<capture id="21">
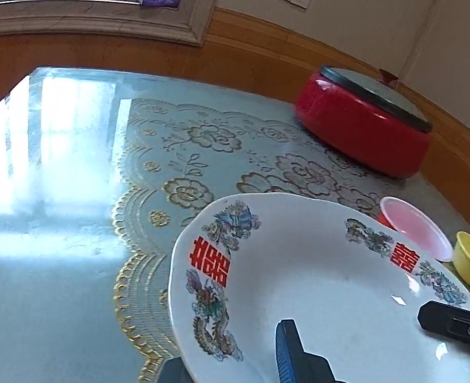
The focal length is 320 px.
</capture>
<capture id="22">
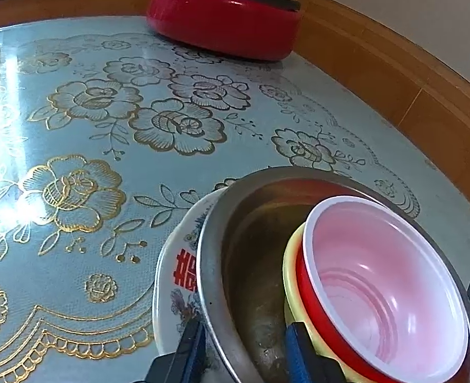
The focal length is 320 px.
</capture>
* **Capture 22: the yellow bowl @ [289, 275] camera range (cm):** 13.4
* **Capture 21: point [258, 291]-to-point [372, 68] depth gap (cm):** 135.5
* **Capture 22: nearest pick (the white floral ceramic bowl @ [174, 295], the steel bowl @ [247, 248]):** white floral ceramic bowl
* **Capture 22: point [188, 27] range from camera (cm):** 52.8
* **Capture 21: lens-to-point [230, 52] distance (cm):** 128.4
